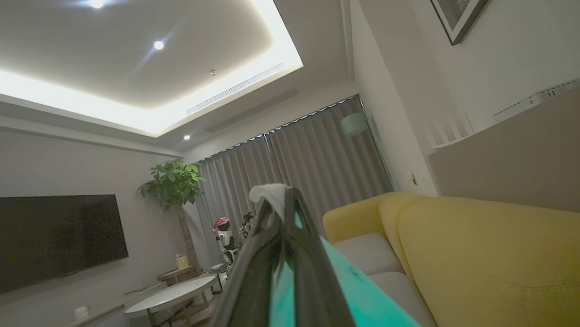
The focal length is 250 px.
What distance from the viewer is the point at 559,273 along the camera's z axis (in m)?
0.310

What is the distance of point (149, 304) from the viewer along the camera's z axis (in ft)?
6.267

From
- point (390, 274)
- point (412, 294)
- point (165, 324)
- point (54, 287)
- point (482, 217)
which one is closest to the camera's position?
point (482, 217)

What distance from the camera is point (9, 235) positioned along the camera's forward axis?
1.767 meters

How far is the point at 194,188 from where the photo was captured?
3.514 meters

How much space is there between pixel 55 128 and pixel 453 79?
3.516m

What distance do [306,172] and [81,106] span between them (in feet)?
9.321

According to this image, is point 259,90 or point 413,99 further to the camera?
point 259,90

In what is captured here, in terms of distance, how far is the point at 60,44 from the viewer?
1.929 m

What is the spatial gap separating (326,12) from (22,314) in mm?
3534

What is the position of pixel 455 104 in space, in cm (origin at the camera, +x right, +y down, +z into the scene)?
(99.8, -35.6, 156.8)

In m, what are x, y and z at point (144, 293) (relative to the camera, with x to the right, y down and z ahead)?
(-1.426, 1.270, 2.349)

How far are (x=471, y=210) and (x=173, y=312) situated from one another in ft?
10.668

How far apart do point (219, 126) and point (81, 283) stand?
263.7 centimetres

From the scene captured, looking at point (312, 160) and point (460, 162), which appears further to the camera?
point (312, 160)

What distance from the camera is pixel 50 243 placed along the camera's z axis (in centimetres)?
201.2

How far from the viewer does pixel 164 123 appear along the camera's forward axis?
3.520 m

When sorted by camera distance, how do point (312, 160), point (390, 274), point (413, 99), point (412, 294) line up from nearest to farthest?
point (412, 294) → point (390, 274) → point (413, 99) → point (312, 160)

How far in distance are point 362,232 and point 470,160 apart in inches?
71.21

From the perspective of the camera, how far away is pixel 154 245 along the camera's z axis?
10.207 feet

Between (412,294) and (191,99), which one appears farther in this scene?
(191,99)

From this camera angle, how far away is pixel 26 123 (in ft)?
7.417

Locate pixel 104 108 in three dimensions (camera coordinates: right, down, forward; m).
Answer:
(-2.134, -0.640, 2.848)
